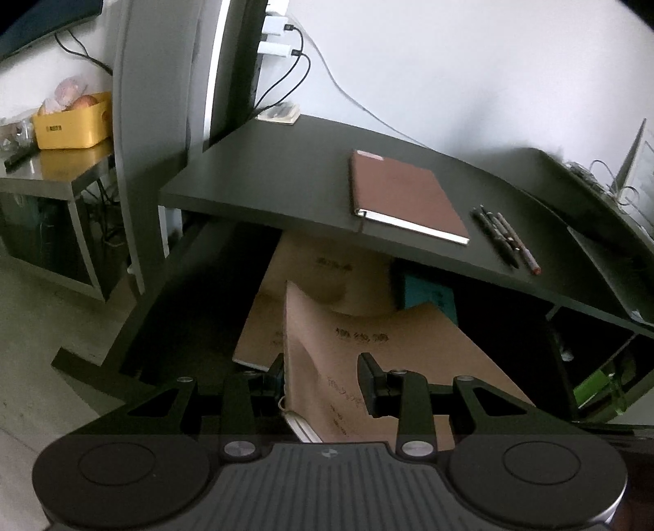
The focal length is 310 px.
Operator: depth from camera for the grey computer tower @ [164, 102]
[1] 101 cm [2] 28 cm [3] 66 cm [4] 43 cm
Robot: 4
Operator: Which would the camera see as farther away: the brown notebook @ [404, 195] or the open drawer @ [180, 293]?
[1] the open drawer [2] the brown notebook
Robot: 2
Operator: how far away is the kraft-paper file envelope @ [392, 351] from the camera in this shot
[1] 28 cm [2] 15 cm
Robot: 1
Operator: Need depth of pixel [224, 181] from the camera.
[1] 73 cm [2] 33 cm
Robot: 2
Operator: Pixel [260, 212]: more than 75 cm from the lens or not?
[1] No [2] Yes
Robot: 1
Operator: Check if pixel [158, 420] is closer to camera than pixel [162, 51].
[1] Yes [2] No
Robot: 1
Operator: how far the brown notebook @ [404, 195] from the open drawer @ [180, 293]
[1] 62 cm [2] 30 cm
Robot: 2
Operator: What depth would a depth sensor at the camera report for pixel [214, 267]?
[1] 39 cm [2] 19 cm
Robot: 1
